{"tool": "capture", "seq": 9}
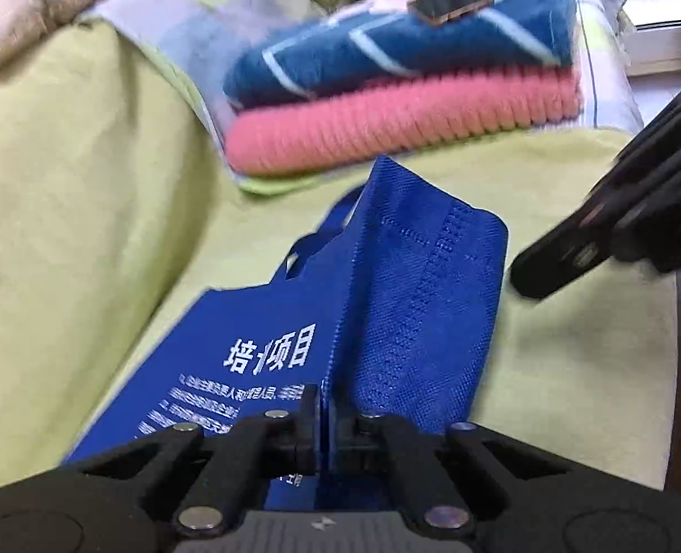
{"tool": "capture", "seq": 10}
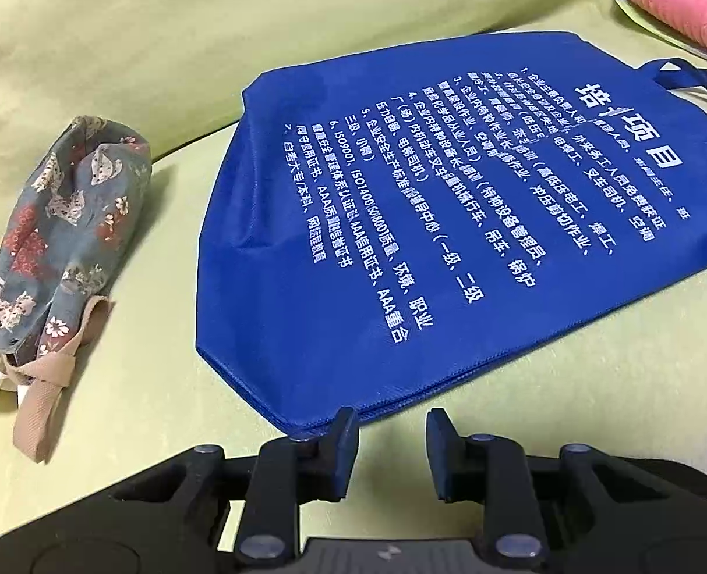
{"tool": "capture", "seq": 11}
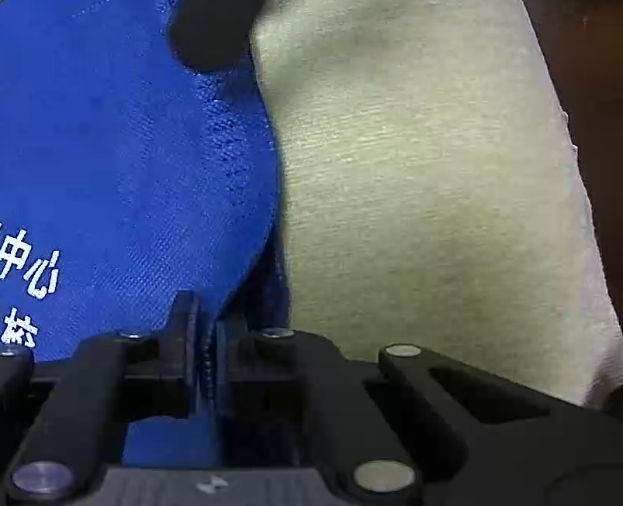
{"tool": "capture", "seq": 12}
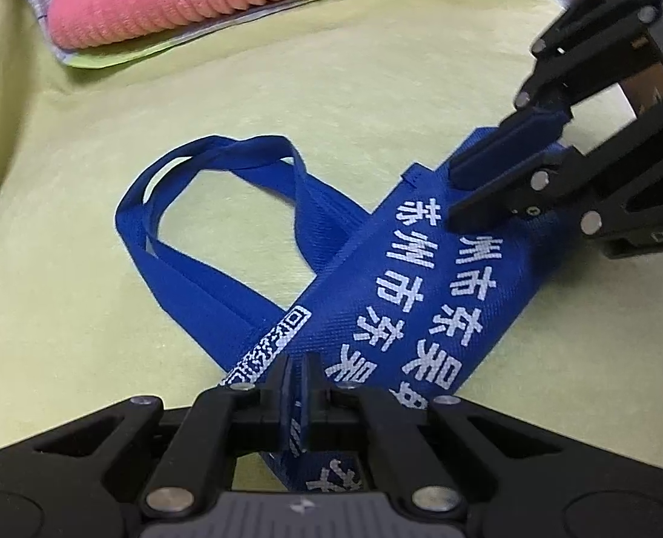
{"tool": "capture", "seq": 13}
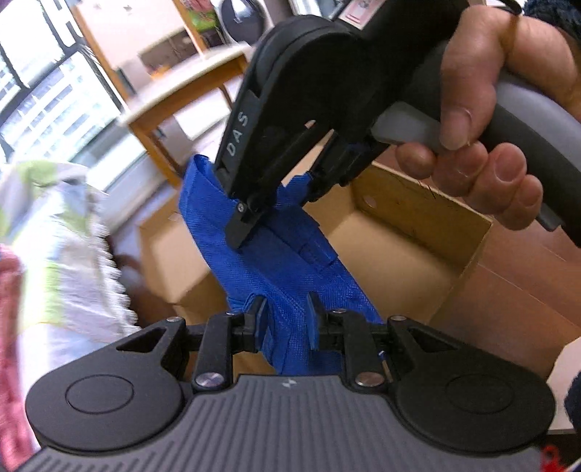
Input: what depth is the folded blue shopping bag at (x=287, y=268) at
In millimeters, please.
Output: roughly 160 mm
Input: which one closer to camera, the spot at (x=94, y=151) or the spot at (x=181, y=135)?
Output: the spot at (x=181, y=135)
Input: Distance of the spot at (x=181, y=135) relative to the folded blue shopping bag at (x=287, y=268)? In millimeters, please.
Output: roughly 1109 mm
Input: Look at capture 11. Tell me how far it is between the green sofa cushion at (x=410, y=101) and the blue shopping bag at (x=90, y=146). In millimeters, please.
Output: roughly 104 mm
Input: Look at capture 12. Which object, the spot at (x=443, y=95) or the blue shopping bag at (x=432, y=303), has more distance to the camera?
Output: the spot at (x=443, y=95)
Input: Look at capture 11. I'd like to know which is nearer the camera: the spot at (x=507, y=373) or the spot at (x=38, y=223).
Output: the spot at (x=507, y=373)
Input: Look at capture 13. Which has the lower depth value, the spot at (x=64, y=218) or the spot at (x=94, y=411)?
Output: the spot at (x=94, y=411)
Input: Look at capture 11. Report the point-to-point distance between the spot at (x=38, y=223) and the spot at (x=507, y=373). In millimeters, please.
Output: roughly 153 mm
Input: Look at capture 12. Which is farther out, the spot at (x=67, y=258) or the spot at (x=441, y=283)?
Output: the spot at (x=67, y=258)
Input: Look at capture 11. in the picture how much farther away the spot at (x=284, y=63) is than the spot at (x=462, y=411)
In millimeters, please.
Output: roughly 128 mm
